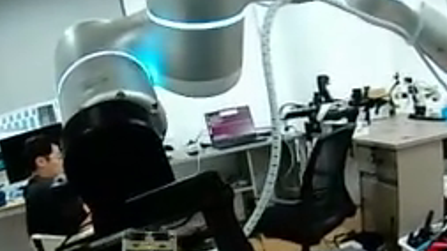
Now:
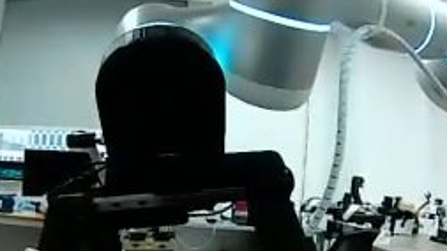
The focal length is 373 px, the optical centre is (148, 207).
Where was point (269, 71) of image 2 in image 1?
[198, 68]
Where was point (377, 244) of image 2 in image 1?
[356, 137]
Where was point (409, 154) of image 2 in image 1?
[367, 40]
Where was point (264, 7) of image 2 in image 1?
[180, 19]
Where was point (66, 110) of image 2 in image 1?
[28, 87]
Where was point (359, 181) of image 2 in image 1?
[324, 78]
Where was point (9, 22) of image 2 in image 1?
out of view
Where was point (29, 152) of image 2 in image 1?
[3, 142]
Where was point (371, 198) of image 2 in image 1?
[340, 94]
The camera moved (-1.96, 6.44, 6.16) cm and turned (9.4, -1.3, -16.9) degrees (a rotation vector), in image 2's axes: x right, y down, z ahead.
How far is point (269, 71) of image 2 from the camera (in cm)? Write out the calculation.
In image 1: (198, 68)
Lens distortion: too large to triangulate
Depth ~ 29.9 cm
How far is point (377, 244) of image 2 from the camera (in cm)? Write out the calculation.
In image 1: (356, 137)
Lens distortion: too large to triangulate
Depth ~ 178.7 cm
